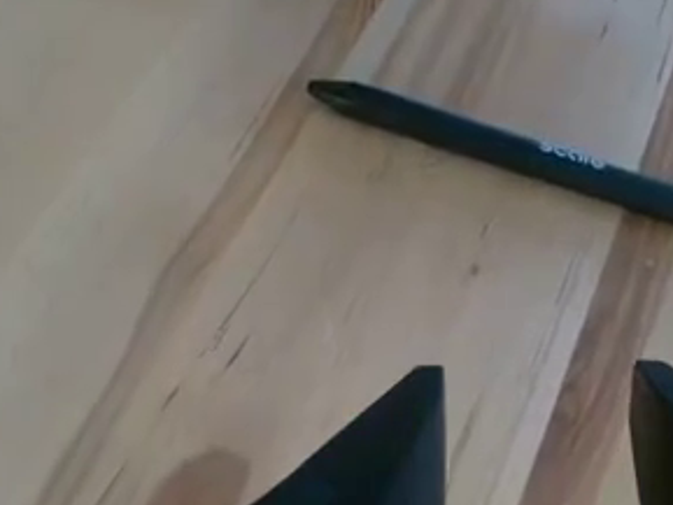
Input: How far is the point at (483, 110) away from the black pen at (567, 171)?
Output: 3.1 centimetres
Input: For the point at (329, 338) and the point at (483, 110), whose distance to the camera is larger?
Output: The point at (483, 110)
Input: Compute the norm of the vector from the point at (248, 117) to the point at (476, 436).
Output: 10.3 centimetres
Input: Give me the depth of the black pen at (567, 171).
Output: 19.4 centimetres
Input: How much distance separates the camera from the point at (208, 389)?
Output: 17.8 centimetres
